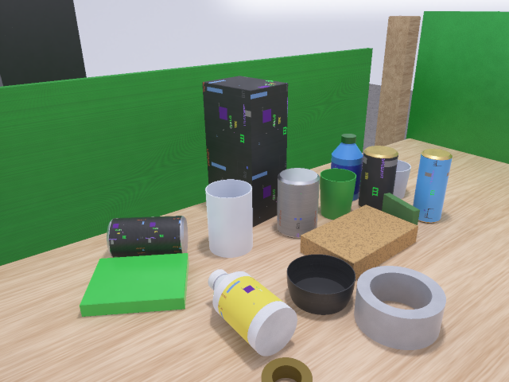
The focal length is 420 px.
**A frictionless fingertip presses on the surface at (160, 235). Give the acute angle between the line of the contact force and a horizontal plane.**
Approximately 30 degrees.

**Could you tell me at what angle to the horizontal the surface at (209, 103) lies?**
Approximately 90 degrees.

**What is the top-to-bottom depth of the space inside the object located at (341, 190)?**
Approximately 7.7 cm.

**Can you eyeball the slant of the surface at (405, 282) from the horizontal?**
Approximately 90 degrees.

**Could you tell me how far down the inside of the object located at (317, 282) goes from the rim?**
Approximately 3.7 cm.

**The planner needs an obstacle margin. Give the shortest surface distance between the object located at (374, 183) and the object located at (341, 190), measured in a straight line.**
Approximately 2.4 cm.

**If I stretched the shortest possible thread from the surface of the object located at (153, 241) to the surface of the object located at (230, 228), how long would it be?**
Approximately 3.7 cm.

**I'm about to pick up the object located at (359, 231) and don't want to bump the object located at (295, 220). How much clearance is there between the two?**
Approximately 2.2 cm.

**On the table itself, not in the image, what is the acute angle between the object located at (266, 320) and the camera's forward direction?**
Approximately 36 degrees.

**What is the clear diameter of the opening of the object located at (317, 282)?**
Approximately 9.3 cm.

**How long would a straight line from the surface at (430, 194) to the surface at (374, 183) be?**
Approximately 10.2 cm.

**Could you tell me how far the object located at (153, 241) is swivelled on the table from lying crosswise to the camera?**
Approximately 3 degrees.

